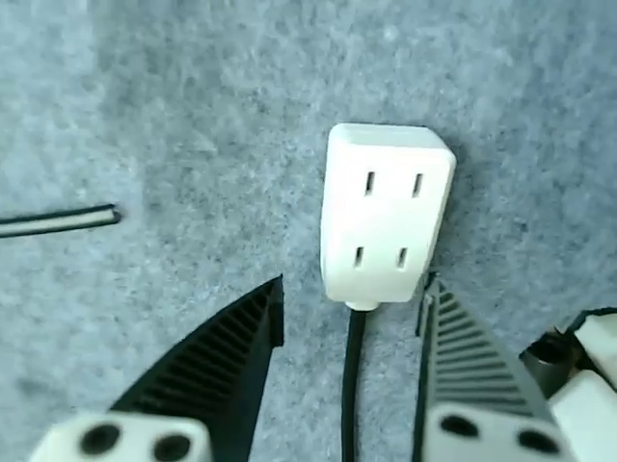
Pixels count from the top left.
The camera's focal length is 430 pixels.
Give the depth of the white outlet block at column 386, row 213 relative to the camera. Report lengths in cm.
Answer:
11.2 cm
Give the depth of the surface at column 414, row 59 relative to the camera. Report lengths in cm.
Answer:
11.1 cm
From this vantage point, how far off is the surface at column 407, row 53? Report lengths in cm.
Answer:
11.0 cm
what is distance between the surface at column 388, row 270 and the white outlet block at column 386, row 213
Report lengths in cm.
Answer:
1.9 cm
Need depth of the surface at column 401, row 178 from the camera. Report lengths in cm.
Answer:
10.7 cm
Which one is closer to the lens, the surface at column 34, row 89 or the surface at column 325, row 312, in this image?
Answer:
the surface at column 34, row 89
